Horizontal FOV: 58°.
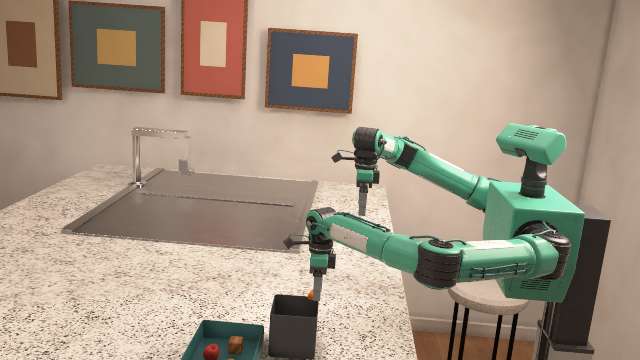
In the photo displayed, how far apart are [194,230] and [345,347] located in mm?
1085

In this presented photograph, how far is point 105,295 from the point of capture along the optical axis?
187.9 cm

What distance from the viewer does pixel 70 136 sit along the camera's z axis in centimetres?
375.0

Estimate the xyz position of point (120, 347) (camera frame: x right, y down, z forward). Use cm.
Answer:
(-55.1, 46.2, 158.4)

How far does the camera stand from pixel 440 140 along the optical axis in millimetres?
3603

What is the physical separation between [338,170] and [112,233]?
164.5cm

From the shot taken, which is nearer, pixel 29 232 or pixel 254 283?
pixel 254 283

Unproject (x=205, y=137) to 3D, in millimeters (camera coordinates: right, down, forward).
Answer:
(-737, -274, 3694)

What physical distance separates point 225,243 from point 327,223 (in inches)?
38.18

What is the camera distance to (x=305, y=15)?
3.475 metres

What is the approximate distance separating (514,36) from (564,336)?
215.1 cm

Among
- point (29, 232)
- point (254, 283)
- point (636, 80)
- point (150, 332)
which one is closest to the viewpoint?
point (150, 332)

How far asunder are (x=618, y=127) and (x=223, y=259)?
2.320 meters

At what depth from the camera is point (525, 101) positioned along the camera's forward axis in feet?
11.528

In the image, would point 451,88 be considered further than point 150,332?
Yes

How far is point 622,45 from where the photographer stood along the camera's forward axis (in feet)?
10.545

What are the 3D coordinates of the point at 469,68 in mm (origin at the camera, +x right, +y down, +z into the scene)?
(909, -678, 3488)

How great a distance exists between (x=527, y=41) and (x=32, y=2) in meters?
3.000

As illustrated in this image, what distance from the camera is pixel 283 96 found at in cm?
353.0

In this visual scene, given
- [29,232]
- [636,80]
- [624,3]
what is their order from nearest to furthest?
[29,232] → [636,80] → [624,3]

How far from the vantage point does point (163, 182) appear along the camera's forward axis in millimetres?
3248

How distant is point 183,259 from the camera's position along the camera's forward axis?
2.214 meters

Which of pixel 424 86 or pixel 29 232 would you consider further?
pixel 424 86
